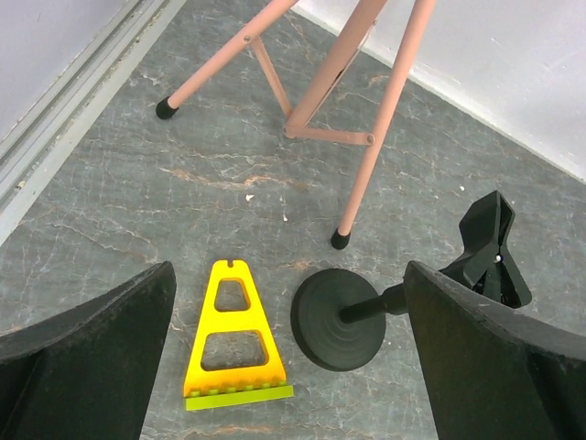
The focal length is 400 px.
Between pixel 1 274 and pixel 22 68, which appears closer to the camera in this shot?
pixel 1 274

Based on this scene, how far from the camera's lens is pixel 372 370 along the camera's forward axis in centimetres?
42.7

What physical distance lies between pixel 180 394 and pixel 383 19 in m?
0.57

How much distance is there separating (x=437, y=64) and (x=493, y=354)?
2.081ft

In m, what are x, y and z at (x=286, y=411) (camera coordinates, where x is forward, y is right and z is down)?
(0.382, -0.007, 0.185)

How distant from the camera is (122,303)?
103 millimetres

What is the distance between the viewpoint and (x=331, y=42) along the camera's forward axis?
0.59 meters

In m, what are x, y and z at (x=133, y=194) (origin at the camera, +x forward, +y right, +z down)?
(0.407, -0.164, -0.026)

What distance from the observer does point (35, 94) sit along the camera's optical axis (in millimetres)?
427

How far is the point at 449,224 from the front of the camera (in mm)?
542

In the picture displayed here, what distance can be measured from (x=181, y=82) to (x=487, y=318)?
0.47 meters

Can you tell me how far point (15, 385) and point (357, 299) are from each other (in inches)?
15.43

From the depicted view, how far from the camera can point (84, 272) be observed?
36.5 cm

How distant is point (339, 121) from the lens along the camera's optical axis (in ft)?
1.78

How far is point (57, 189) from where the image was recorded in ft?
1.26

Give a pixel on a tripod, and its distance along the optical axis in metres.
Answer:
(327, 77), 0.387 metres

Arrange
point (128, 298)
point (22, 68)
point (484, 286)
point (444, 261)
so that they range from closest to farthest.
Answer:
point (128, 298) < point (484, 286) < point (22, 68) < point (444, 261)

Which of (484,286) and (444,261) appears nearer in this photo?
(484,286)
